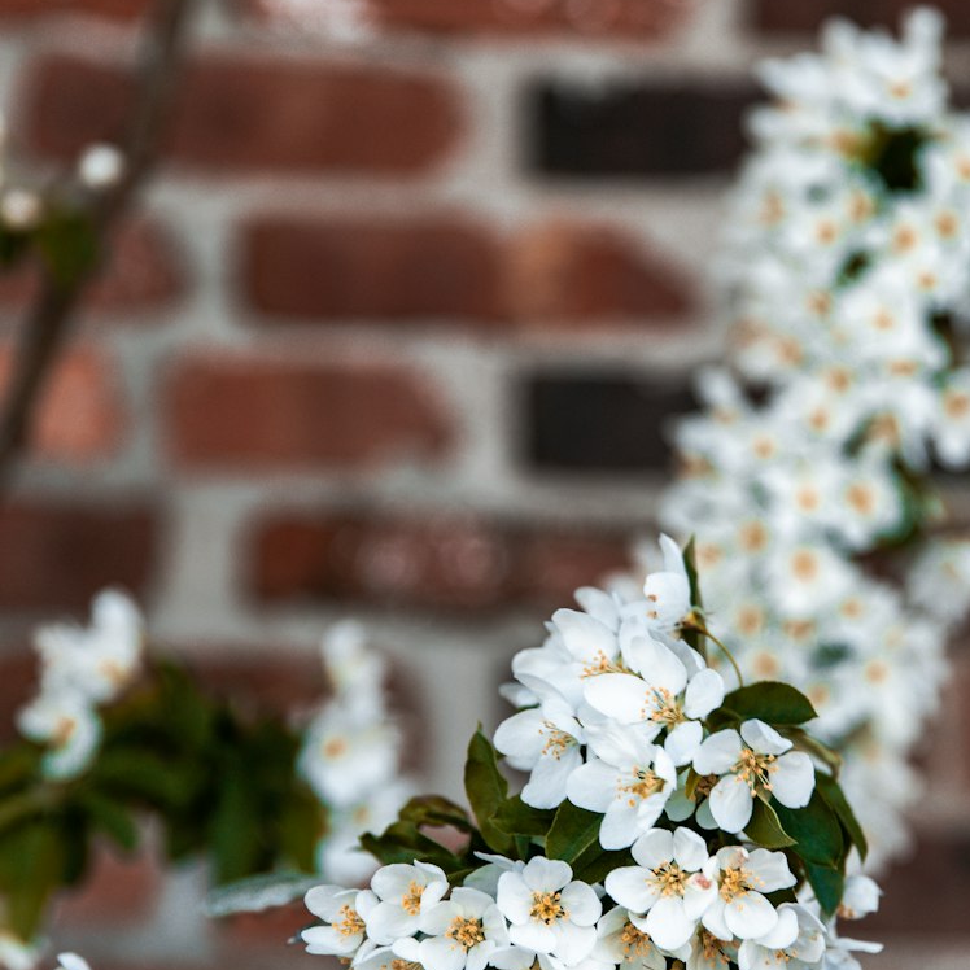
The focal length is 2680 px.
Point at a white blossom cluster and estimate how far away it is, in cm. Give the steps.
Pixel: (873, 385)
Edges: (873, 864), (920, 12)
Size in pixels = √((920 - 873)² + (864 - 12)²) = 853 px
True size ≈ 31.6 cm
Depth = focal length · true size / size in pixels = 2680 · 31.6 / 853 = 99.3 cm
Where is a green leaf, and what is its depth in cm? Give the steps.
Pixel: (486, 790)
Edges: (477, 729), (494, 848)
Size in pixels = √((494 - 477)² + (848 - 729)²) = 120 px
True size ≈ 3.4 cm
Depth = focal length · true size / size in pixels = 2680 · 3.4 / 120 = 75.9 cm
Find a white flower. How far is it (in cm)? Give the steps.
Pixel: (751, 772)
Edges: (702, 778), (813, 767)
Size in pixels = √((813 - 702)² + (778 - 767)²) = 112 px
True size ≈ 3.1 cm
Depth = focal length · true size / size in pixels = 2680 · 3.1 / 112 = 74.2 cm
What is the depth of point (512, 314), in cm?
121.3
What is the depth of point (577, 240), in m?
1.211
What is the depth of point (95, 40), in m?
1.207
